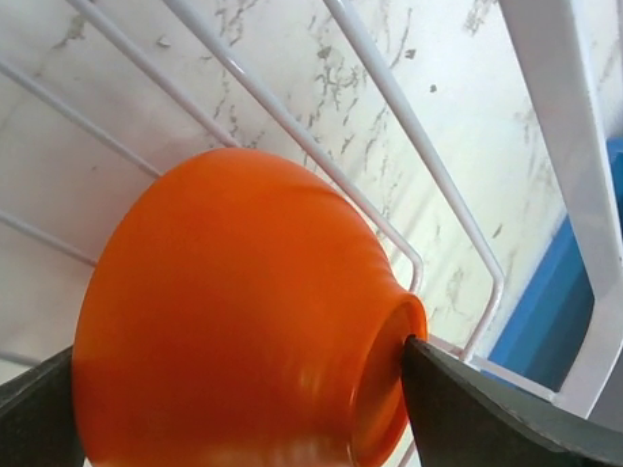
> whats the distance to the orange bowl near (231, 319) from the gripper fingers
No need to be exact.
3cm
